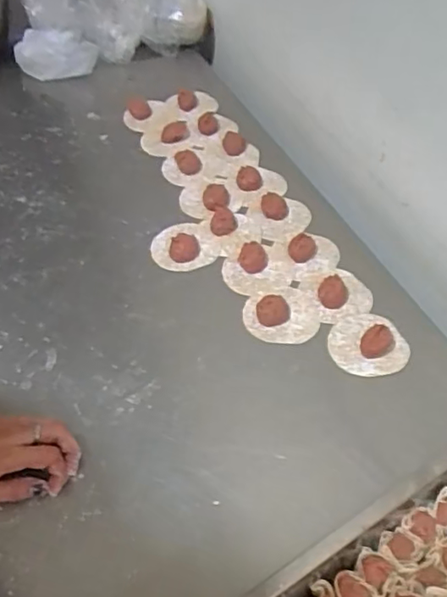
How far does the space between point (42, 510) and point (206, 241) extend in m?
0.384

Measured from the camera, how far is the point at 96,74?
3.433ft

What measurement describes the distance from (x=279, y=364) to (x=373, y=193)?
28.2 cm

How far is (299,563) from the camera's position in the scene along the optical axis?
433 millimetres

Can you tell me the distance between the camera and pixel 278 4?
1314mm

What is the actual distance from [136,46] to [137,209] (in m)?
0.444

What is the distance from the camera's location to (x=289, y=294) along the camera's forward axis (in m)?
0.683

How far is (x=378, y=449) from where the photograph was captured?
0.528 meters

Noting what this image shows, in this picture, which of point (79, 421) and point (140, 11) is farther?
point (140, 11)

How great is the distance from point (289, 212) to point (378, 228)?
11.7 centimetres

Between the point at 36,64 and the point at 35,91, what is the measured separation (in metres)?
0.048

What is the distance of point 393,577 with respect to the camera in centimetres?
44.3

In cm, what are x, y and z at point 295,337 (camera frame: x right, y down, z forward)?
(7.9, 4.4, 64.2)

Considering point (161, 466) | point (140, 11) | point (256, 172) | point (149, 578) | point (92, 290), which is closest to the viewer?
point (149, 578)

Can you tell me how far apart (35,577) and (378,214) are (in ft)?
1.860

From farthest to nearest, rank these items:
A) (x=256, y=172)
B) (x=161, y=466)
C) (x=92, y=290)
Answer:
(x=256, y=172) > (x=92, y=290) > (x=161, y=466)

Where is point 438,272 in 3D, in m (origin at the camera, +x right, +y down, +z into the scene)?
(0.247, -0.029, 0.673)

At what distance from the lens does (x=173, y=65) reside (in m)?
1.062

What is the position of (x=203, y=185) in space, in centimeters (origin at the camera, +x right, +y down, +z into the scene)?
(-2.8, -15.7, 81.6)

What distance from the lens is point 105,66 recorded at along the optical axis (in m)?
1.064

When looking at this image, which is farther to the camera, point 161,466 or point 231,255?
point 231,255

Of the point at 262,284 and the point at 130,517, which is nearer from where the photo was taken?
the point at 130,517

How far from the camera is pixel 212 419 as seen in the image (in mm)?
569
